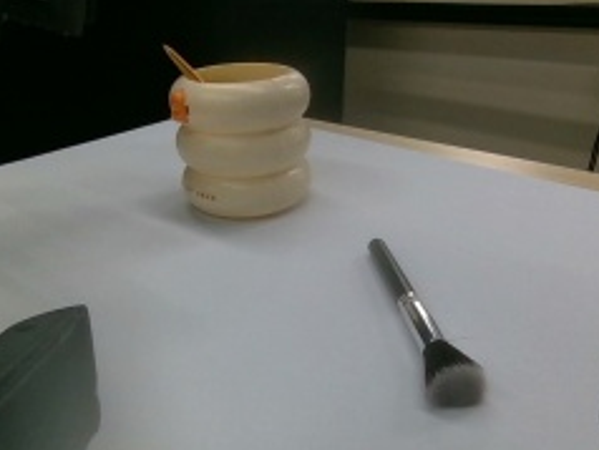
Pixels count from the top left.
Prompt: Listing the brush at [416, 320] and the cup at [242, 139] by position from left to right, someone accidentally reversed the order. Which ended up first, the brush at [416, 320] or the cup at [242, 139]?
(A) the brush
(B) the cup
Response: (A) the brush

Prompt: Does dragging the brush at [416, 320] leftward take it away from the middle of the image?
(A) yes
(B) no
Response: (B) no

